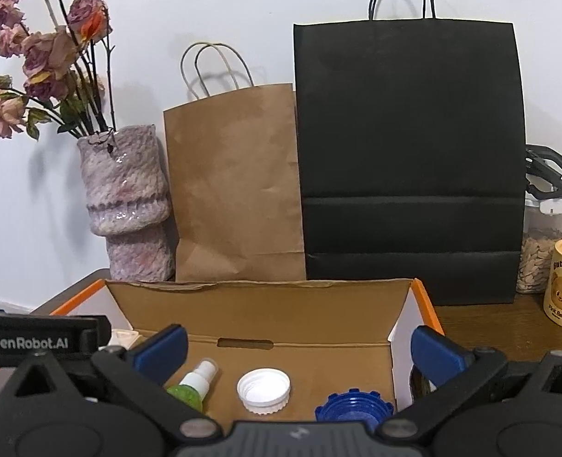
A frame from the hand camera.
The nearer to the camera, of the spot at pixel x=373, y=282 and the spot at pixel x=61, y=428, is the spot at pixel x=61, y=428.
The photo places the spot at pixel x=263, y=109 at a depth of 16 in.
From the camera's viewpoint, the closer of the spot at pixel x=330, y=231 and the spot at pixel x=82, y=333 is the spot at pixel x=82, y=333.
The range from the camera to the spot at pixel x=348, y=82 is 13 in.
Judging by eye, the spot at pixel x=555, y=105 is 14 in from the camera.
